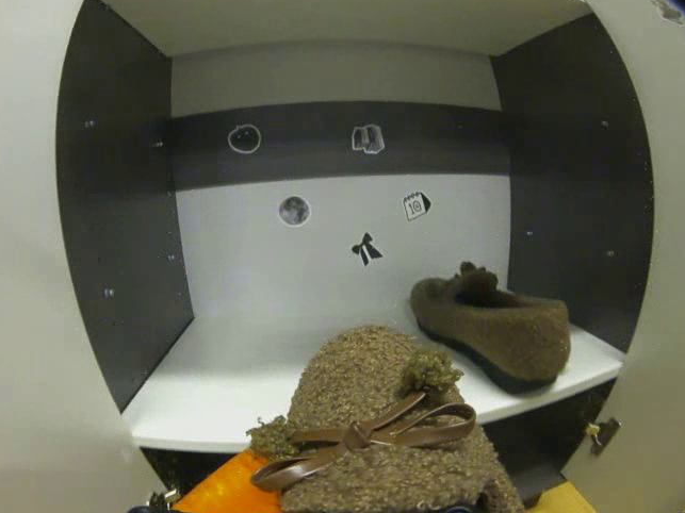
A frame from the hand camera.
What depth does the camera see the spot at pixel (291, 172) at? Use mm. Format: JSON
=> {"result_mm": 449}
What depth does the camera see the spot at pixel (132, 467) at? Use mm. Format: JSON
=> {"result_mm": 194}
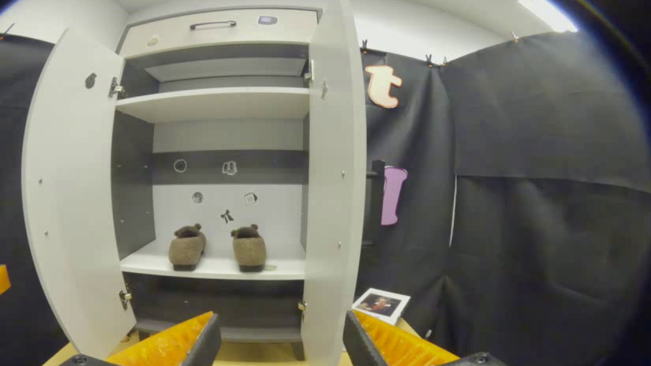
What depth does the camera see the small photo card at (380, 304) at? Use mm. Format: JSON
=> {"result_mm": 754}
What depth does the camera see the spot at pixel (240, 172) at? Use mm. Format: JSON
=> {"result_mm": 765}
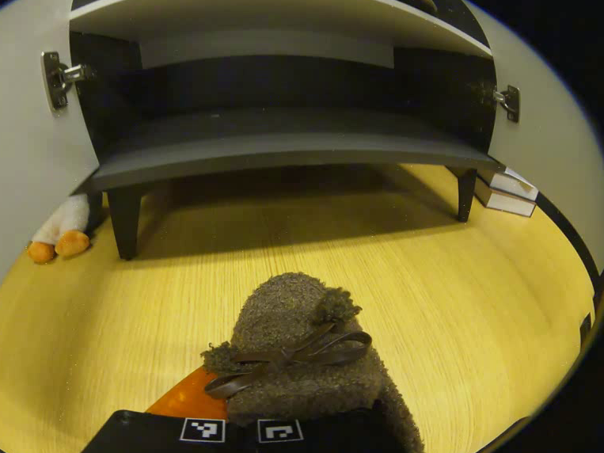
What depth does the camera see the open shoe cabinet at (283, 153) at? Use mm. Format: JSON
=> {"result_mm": 205}
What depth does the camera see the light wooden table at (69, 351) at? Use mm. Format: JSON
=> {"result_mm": 140}
